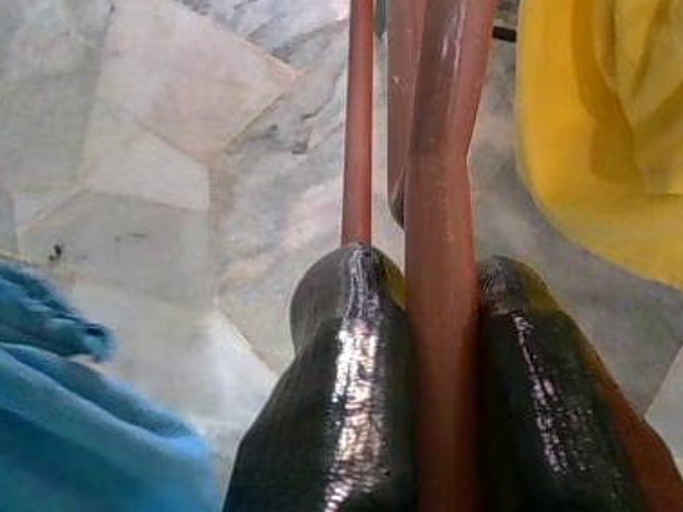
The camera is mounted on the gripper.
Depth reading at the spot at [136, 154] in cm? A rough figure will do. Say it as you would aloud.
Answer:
Ninety-one centimetres
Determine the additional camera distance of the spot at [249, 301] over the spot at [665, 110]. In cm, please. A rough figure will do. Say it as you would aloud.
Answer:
Thirty centimetres
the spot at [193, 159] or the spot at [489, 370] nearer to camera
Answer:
The spot at [489, 370]
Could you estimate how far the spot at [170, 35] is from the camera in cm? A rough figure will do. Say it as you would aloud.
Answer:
One hundred one centimetres
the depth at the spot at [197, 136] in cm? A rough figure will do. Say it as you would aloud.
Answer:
Ninety-three centimetres
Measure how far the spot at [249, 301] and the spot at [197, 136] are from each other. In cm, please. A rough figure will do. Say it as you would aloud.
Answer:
Twenty-four centimetres
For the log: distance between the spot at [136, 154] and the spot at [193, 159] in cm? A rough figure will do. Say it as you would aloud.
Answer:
Seven centimetres
